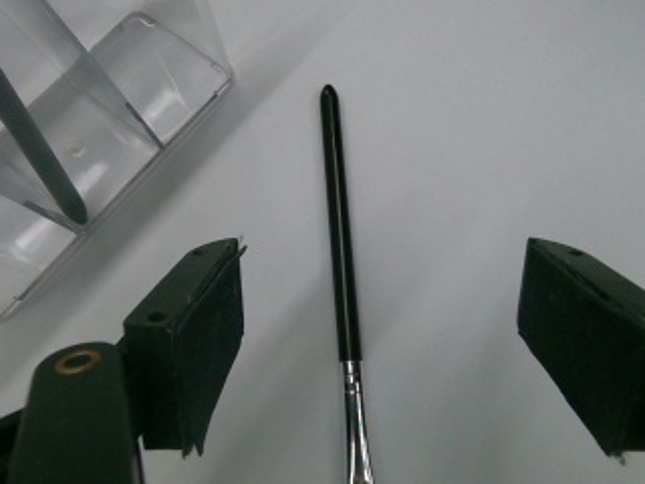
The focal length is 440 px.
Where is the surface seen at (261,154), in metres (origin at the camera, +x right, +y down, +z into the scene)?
(-0.023, -0.033, 0.164)

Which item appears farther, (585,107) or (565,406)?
(585,107)

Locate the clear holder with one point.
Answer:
(176, 85)

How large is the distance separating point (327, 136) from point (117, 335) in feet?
0.330

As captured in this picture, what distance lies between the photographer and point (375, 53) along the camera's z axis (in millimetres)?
175

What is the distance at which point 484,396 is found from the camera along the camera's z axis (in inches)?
5.37

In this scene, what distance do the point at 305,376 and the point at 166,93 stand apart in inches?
4.67

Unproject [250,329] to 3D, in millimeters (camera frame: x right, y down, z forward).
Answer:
(-24, 29, 146)

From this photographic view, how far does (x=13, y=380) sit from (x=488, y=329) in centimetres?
15.7

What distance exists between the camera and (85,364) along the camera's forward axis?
6.6cm

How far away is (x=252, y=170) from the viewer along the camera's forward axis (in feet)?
0.534

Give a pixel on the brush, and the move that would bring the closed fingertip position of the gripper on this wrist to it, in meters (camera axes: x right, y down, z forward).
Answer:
(341, 243), offset (-0.006, -0.007, 0.037)

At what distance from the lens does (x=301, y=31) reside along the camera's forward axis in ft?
0.588

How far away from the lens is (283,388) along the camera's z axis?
0.140 metres

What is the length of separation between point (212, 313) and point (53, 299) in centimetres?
10.2

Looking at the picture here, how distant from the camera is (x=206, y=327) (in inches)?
3.09

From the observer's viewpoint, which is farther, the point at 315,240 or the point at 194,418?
the point at 315,240

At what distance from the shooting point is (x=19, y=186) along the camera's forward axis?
6.41 inches

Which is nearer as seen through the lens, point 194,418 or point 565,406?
point 194,418
